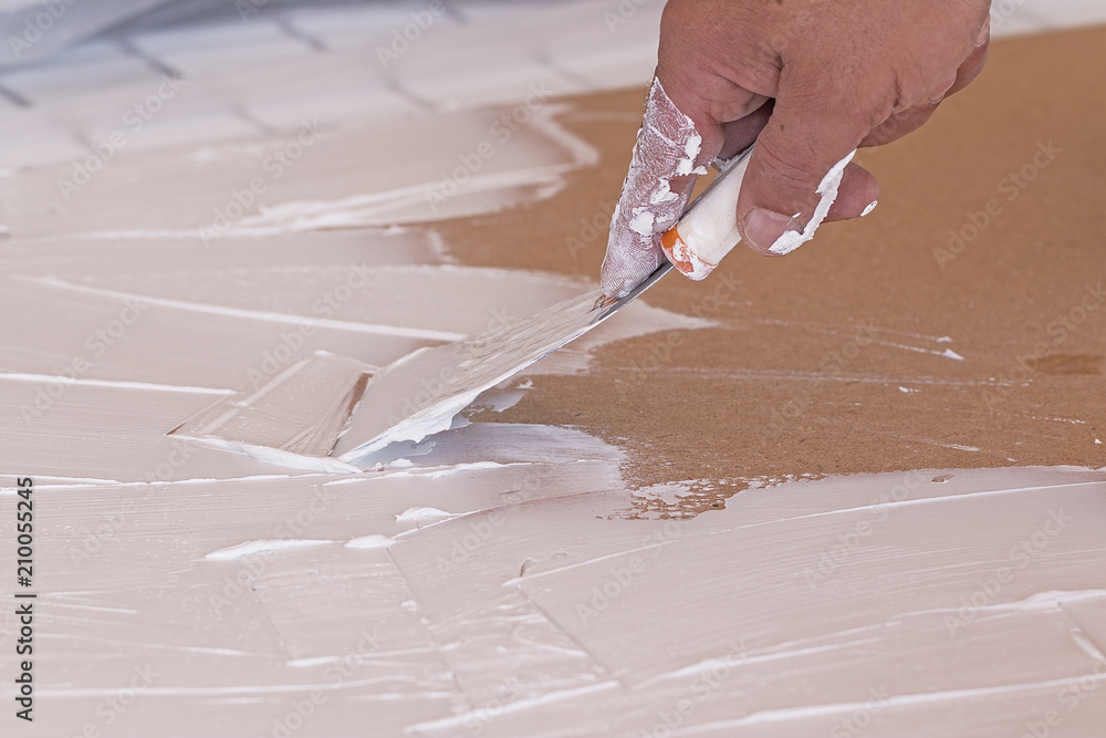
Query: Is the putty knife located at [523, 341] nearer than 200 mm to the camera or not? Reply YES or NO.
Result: NO.
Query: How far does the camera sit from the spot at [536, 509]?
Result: Roughly 433 mm.
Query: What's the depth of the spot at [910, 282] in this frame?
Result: Roughly 560 mm.
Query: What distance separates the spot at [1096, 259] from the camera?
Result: Roughly 577 mm.
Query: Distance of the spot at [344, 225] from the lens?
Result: Roughly 605 mm.
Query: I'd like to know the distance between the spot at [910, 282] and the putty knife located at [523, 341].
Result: Roughly 178 mm.
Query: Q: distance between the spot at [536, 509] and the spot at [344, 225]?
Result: Roughly 213 mm.
